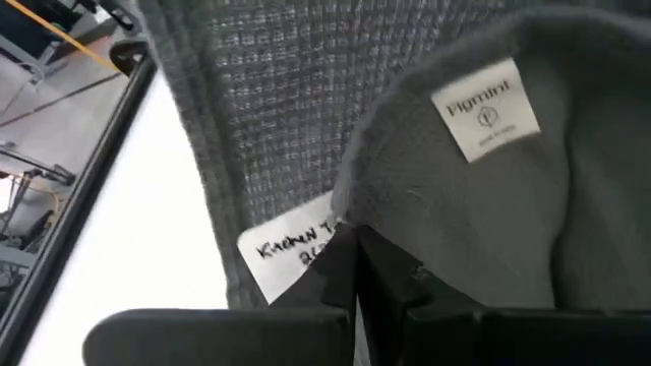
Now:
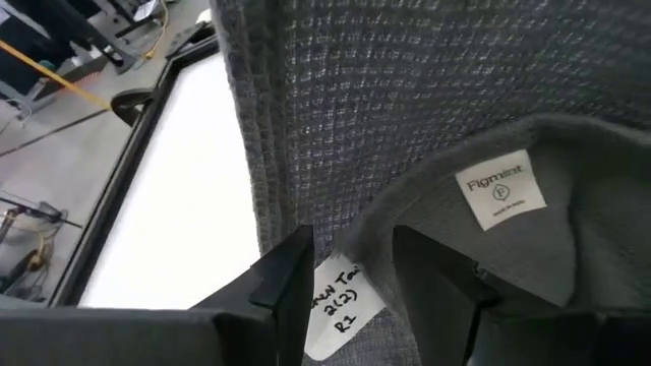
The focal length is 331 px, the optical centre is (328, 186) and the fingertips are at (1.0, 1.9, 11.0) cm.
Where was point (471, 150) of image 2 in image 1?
[447, 63]
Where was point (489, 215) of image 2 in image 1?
[475, 144]
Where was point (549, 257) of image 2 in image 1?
[540, 191]
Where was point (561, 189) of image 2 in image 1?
[558, 109]
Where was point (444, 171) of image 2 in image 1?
[418, 92]
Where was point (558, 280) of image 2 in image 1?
[548, 215]
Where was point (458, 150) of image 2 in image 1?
[432, 64]
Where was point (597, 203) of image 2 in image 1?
[594, 125]
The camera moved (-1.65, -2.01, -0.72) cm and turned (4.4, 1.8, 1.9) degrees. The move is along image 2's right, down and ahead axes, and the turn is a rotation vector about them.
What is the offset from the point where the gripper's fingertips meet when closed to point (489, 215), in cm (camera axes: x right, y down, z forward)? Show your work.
Match in image 1: (475, 144)
Lens distortion: small
Without the rotation = (475, 144) rotated by (-4.4, -1.8, -1.9) degrees = (461, 165)
Parallax in y = 165 - 215 = -50 px
Pixels from centre = 165 - 186 = -21 px
Depth = (focal length * move down - pixels from centre * move ahead) / parallax = (331 * (-2.01) - (-21) * (-0.72)) / (-50) = (-665.31 - 15.12) / (-50) = -680.43 / (-50) = 13.6 cm
Right of the camera = (x - centre x) * depth / focal length = (489 - 328) * 13.6 / 331 = 6.6 cm
Down from the camera = (y - centre y) * depth / focal length = (215 - 186) * 13.6 / 331 = 1.2 cm
Offset = (right, down, depth) - fingertips = (6.6, 1.2, 13.6) - (1.0, 1.9, 11.0) = (5.6, -0.7, 2.6) cm
Between the fingers? no
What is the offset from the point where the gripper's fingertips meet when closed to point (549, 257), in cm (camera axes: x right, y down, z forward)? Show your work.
Match in image 1: (540, 191)
Lens distortion: small
Without the rotation = (540, 191) rotated by (-4.4, -1.8, -1.9) degrees = (527, 209)
Parallax in y = 209 - 257 = -48 px
Pixels from centre = 209 - 186 = 23 px
Depth = (focal length * move down - pixels from centre * move ahead) / parallax = (331 * (-2.01) - 23 * (-0.72)) / (-48) = (-665.31 - (-16.56)) / (-48) = -648.75 / (-48) = 13.5 cm
Right of the camera ~ 9.2 cm
Down from the camera ~ 3.0 cm
Offset = (right, down, depth) - fingertips = (9.2, 3.0, 13.5) - (1.0, 1.9, 11.0) = (8.2, 1.1, 2.5) cm
Between the fingers? no
